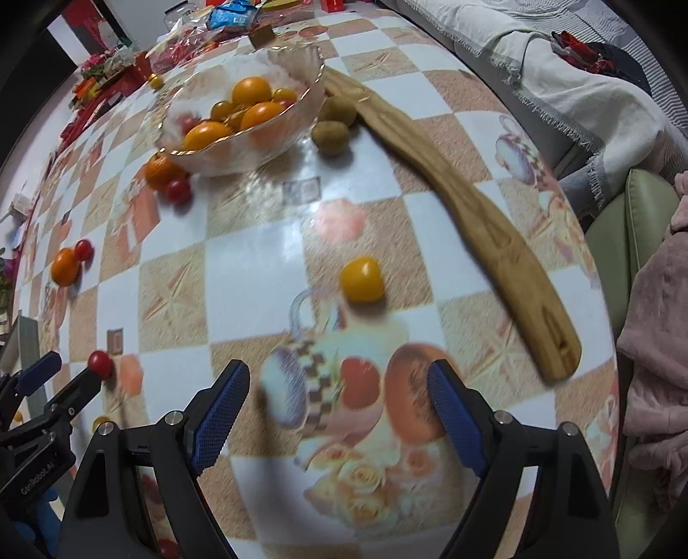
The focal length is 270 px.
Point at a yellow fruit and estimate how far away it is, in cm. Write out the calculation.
Position in the image: (361, 282)
Endpoints: (355, 258), (366, 303)
Size in the image = √((366 - 355)² + (303 - 258)²) = 46 px
Physical size ≈ 2.1 cm
Depth = focal length · physical size / size in the image = 270 · 2.1 / 46 = 12.3 cm
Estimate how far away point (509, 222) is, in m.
0.122
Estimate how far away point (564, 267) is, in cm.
11.7
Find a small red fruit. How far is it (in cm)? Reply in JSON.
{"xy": [177, 193], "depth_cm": 15.2}
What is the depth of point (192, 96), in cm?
14.7
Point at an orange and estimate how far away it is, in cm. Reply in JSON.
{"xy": [249, 90], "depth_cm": 14.8}
